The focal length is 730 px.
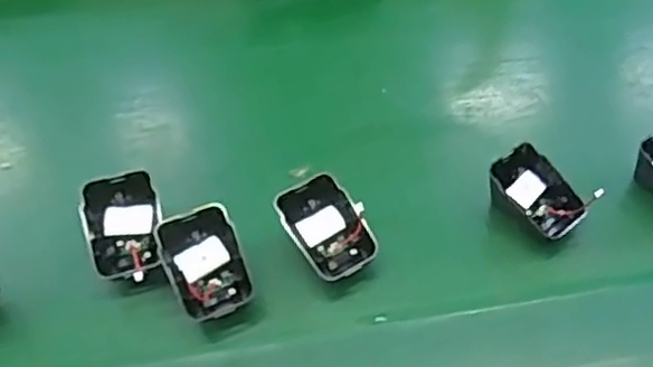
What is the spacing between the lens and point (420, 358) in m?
0.446

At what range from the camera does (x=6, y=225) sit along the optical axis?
529 millimetres

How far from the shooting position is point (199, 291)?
0.491 metres

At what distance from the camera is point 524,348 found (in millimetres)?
435

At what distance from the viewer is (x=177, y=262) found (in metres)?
0.493

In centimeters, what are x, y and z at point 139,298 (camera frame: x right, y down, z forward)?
(-11.4, 7.3, 51.6)

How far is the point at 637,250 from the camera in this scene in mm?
481

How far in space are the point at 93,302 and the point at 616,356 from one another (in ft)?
1.094

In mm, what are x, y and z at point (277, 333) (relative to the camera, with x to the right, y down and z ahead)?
(-26, 94, 482)

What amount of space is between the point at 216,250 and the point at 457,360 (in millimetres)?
171

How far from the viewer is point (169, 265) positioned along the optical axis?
49.2 centimetres

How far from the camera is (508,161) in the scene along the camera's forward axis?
0.502 metres

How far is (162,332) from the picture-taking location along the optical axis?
0.502 metres

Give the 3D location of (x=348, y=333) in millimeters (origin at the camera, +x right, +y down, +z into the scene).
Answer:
(17, 94, 470)
